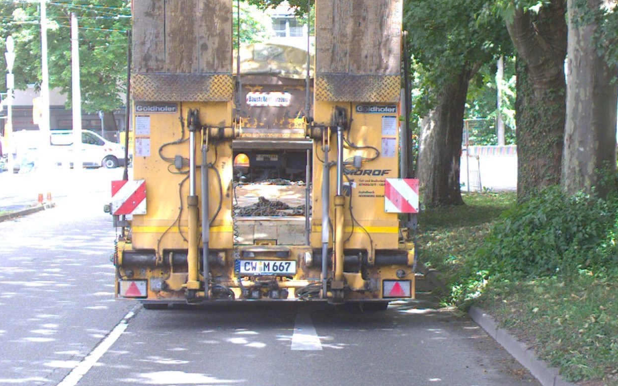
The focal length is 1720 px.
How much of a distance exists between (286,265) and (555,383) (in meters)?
3.76

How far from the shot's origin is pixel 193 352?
42.7 feet

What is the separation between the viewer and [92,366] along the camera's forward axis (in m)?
12.2

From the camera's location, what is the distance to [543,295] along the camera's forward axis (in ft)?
50.0

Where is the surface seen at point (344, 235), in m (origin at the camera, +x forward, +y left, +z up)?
(14.01, -0.29, -0.34)

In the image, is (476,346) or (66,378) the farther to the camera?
(476,346)

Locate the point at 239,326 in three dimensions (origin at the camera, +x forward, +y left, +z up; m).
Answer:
(14.83, 0.59, -1.14)

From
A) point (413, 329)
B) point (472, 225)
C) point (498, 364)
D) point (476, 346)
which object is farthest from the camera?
point (472, 225)

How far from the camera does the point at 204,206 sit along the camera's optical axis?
13.9 metres

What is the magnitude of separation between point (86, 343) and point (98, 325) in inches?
40.2

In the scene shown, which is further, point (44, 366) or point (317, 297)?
point (317, 297)

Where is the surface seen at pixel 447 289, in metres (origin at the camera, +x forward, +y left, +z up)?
(17.92, -1.44, -0.99)

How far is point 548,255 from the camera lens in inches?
663

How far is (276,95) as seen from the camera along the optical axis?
82.2ft

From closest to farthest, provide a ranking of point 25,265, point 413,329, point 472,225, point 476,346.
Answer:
1. point 476,346
2. point 413,329
3. point 25,265
4. point 472,225

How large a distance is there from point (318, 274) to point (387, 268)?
1.91ft

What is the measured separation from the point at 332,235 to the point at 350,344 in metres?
0.93

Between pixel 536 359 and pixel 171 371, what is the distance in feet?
8.35

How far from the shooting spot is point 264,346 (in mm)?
13519

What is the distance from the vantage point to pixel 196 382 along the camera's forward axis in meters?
11.3

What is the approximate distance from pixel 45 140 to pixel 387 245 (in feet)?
211

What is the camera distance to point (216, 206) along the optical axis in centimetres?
1390
